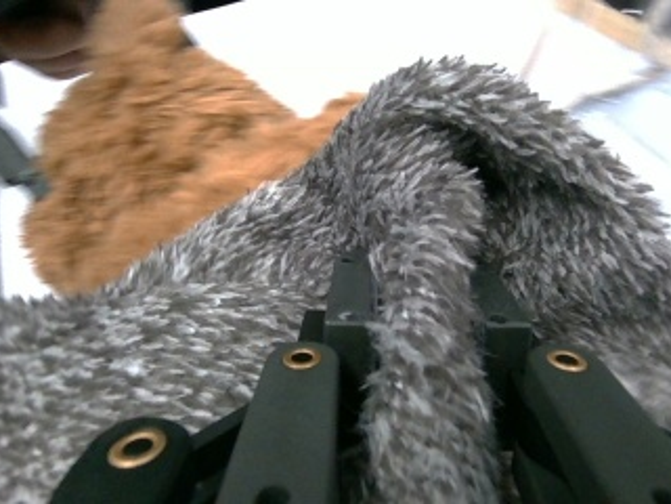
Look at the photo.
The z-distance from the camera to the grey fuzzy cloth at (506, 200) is 3.7 inches.
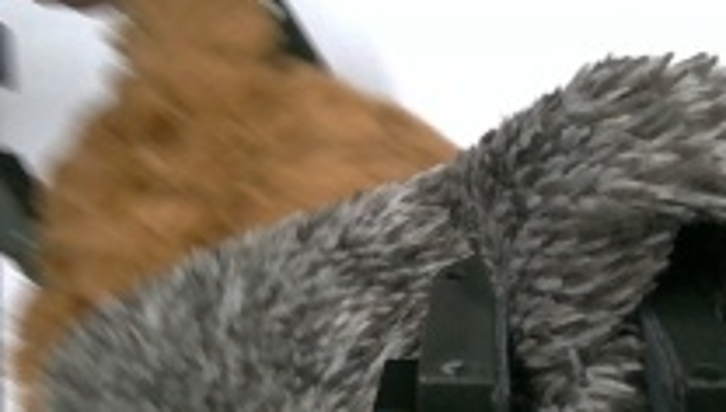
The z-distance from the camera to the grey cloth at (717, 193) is 3.0 inches.
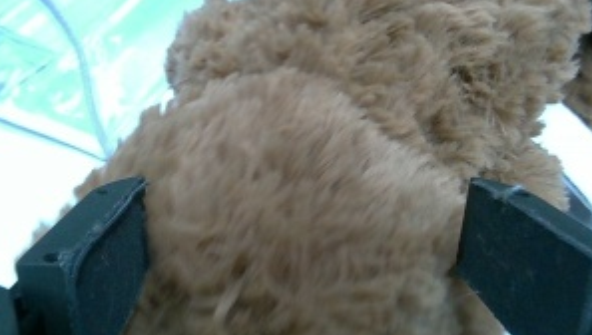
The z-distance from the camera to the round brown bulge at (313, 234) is 3.6 inches.
